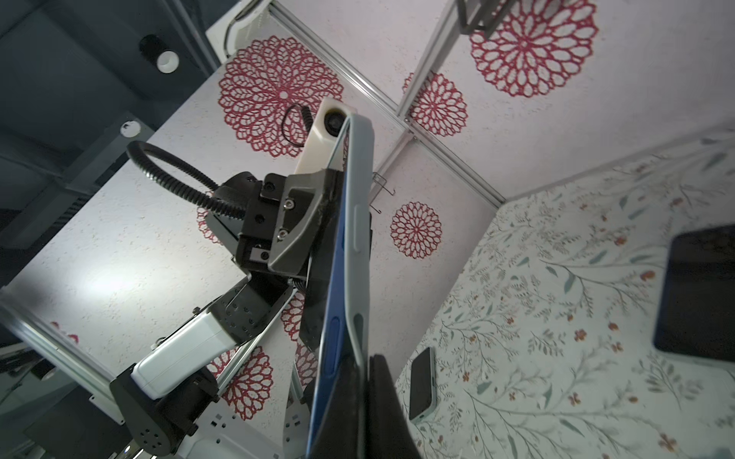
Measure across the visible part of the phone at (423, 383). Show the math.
Real size ≈ 14.3 cm
Edges: (422, 418), (424, 350)
Size in the image = sqrt((424 - 422)^2 + (418 - 350)^2) = 68 px
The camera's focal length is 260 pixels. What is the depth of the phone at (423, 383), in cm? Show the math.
Depth = focal length * real size / size in the image = 260 * 14.3 / 68 = 54.7 cm
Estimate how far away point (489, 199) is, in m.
0.848
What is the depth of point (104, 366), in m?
0.652
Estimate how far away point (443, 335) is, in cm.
62.2
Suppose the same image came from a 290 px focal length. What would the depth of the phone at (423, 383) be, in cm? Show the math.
Depth = focal length * real size / size in the image = 290 * 14.3 / 68 = 61.0 cm
